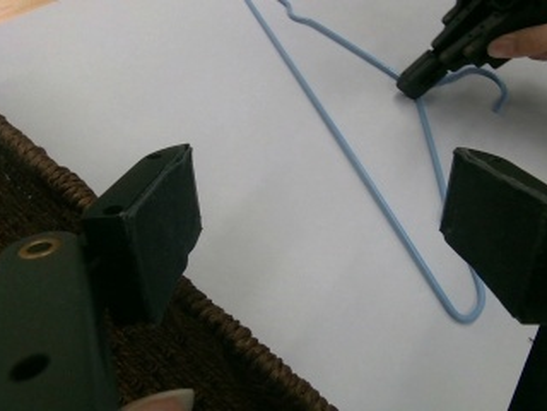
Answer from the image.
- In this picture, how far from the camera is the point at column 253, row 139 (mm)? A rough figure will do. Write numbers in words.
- Two hundred ninety-five millimetres
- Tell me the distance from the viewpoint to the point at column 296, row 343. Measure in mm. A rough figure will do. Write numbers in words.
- Two hundred fifteen millimetres
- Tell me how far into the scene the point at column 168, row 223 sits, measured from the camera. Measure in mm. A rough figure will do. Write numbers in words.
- Ninety-three millimetres
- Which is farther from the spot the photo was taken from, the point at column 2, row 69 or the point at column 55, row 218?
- The point at column 2, row 69
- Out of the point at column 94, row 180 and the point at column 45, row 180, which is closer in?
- The point at column 45, row 180
